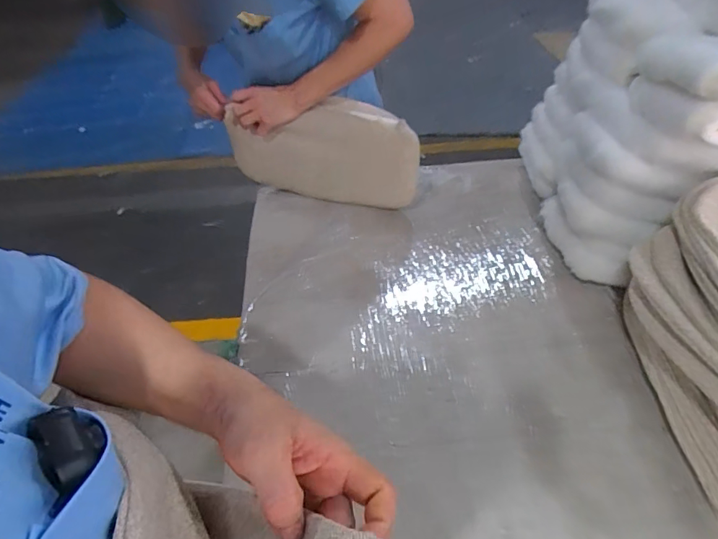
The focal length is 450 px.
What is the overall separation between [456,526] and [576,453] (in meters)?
0.199

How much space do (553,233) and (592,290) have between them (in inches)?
5.69

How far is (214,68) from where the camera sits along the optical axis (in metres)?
1.009

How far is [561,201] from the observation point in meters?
0.886

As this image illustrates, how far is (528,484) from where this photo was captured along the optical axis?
0.598 meters

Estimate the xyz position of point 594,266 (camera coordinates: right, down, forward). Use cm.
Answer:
(43.8, -0.5, 83.1)

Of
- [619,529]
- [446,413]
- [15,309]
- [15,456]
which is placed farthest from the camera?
[446,413]

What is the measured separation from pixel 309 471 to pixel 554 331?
0.614 m

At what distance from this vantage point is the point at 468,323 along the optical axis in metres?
0.804

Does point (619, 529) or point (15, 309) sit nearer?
point (15, 309)

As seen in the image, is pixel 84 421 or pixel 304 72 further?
pixel 304 72

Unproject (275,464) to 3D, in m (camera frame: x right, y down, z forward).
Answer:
(-0.053, 0.123, 0.282)

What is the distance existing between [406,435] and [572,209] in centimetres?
52.8

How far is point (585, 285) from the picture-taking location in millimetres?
853

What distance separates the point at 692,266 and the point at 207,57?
100.2 cm

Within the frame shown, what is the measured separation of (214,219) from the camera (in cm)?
231.2

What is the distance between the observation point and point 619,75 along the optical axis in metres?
0.740

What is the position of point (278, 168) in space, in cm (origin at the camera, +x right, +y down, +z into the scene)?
(-19.3, -24.2, 106.7)

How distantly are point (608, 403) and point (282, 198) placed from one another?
2.723 feet

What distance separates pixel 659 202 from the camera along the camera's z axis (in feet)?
2.318

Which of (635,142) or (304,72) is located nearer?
(635,142)

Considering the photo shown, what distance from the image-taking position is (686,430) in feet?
2.012

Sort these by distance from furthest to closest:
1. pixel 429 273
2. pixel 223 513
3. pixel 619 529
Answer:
pixel 429 273 → pixel 619 529 → pixel 223 513
